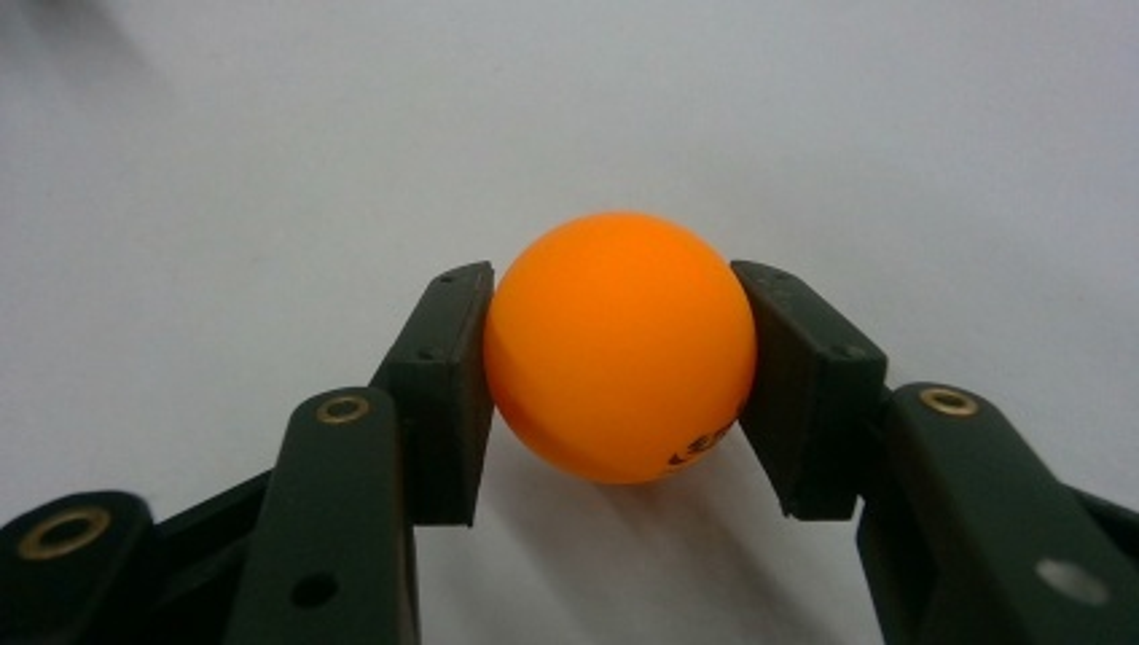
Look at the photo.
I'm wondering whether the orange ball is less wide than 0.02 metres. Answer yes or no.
No
